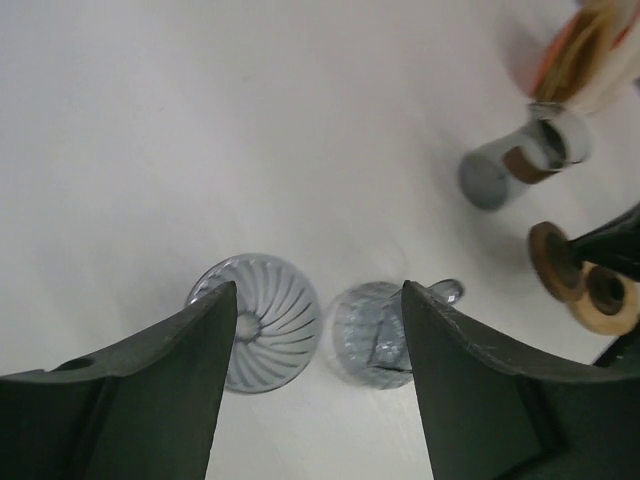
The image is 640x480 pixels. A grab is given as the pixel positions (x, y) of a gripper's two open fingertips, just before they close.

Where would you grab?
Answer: [[271, 342], [294, 388]]

